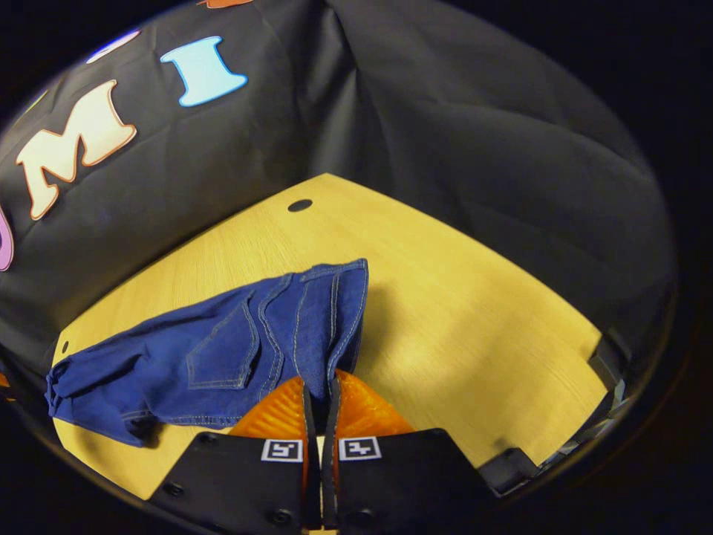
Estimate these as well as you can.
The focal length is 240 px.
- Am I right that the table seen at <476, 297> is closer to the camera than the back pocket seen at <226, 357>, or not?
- No
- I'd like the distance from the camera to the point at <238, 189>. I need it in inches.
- 18.7 in
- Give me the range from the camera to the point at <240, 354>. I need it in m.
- 0.180 m
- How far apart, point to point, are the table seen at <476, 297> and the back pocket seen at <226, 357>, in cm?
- 24.0 cm
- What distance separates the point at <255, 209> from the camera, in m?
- 0.474 m
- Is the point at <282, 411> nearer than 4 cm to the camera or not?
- No
